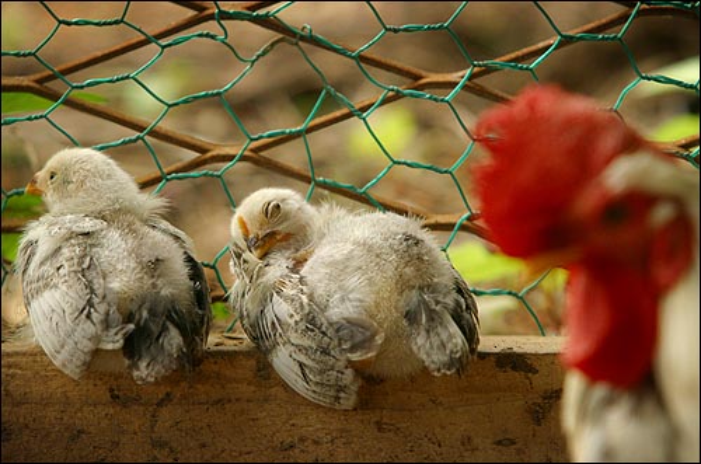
Query: What is the distance between the camera and the fluffy chick near (x=345, y=295)?
Result: ~22.9 in
Query: What's the actual width across the fluffy chick near (x=345, y=295)?
Result: ~3.0 in
